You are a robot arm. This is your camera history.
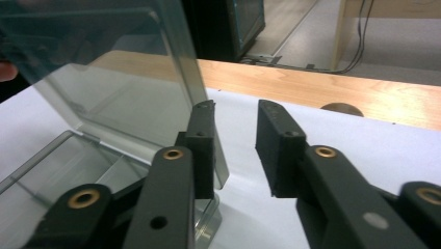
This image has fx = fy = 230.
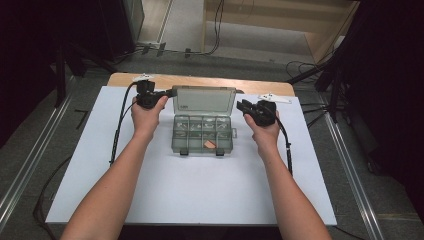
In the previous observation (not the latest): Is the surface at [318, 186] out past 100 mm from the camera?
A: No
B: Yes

A

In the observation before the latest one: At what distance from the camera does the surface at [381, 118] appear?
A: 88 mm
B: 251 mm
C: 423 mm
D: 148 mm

B

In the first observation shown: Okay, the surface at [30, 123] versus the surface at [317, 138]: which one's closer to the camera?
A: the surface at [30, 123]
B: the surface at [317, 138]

B

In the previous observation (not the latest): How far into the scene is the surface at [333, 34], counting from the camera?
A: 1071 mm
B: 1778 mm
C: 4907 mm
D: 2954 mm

B

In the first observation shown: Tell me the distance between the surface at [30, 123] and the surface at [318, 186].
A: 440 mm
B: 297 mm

A

